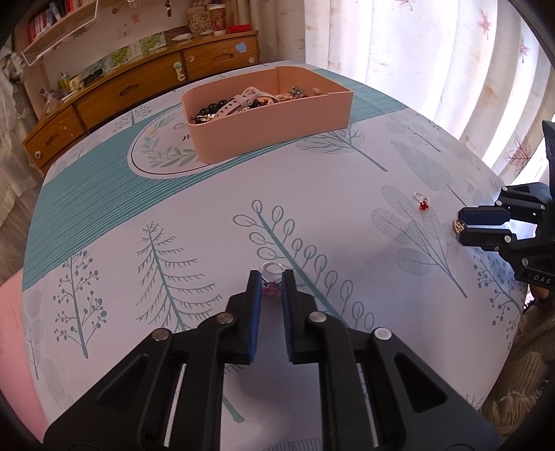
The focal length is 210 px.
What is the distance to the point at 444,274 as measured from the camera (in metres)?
0.121

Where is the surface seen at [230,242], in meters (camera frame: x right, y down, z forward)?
(-0.030, 0.017, 0.149)

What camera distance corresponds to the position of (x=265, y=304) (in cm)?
12.2

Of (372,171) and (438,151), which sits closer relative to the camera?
(372,171)

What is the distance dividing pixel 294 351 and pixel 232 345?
0.074 feet

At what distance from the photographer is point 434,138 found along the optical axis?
0.749ft

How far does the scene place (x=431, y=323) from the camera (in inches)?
4.01

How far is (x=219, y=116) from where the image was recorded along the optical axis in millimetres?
172

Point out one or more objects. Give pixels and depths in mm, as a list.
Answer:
- pink stone (271, 284): 126 mm
- table (173, 226): 159 mm
- pink box (271, 117): 186 mm

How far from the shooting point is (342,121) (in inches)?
8.71

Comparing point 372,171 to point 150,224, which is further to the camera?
point 372,171

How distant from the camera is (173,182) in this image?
189mm

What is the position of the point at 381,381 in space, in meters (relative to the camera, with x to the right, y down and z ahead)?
(0.035, 0.052, 0.047)

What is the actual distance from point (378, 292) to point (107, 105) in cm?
100.7

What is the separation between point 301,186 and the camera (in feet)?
0.581

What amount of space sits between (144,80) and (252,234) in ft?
2.860

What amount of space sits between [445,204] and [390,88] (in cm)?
41.0

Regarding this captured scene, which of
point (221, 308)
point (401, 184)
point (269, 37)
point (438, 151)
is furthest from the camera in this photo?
point (269, 37)
